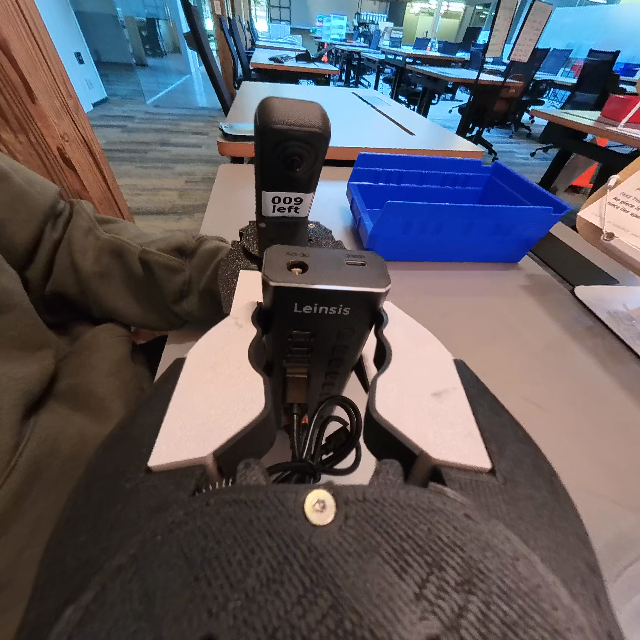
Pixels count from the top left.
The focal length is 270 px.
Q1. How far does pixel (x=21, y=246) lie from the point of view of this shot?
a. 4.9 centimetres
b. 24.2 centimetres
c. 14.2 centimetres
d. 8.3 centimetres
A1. b. 24.2 centimetres

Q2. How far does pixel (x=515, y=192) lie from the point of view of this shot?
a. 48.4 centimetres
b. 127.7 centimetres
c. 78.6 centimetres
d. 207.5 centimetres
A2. a. 48.4 centimetres

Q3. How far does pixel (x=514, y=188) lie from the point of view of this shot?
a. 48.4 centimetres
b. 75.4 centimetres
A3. a. 48.4 centimetres

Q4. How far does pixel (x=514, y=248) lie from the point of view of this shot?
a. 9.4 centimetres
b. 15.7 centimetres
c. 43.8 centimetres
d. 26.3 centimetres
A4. c. 43.8 centimetres

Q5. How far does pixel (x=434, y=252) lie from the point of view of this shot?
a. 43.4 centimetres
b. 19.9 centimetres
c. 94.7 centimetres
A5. a. 43.4 centimetres

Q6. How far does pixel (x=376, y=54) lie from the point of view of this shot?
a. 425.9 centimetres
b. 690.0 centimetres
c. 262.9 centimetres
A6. a. 425.9 centimetres

